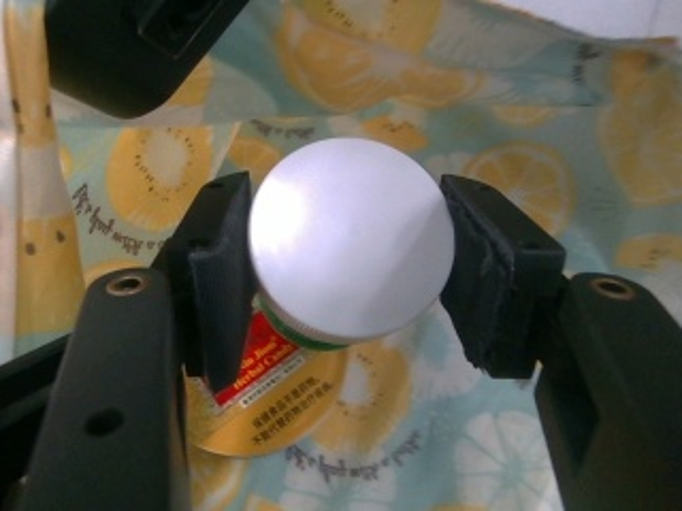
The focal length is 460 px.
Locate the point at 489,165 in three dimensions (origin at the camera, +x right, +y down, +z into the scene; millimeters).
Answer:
(66, -41, 213)

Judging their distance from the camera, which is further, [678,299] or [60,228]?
[678,299]

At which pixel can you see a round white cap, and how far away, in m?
[348,243], 0.081 m

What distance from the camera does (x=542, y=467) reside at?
0.171m

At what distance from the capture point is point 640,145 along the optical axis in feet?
0.544

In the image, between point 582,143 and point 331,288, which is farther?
point 582,143

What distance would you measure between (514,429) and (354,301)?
5.00 inches

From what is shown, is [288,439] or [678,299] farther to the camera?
[678,299]

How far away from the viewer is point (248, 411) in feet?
0.472

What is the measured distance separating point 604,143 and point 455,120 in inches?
2.49

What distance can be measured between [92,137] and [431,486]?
167mm

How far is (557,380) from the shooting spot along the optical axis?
76 mm

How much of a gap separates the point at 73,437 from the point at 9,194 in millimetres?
37

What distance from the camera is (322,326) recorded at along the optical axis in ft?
0.256

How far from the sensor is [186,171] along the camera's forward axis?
0.169 metres

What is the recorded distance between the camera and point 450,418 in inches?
6.83

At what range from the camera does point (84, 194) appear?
147mm

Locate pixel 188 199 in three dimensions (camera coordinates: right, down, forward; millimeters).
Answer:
(-58, -21, 171)
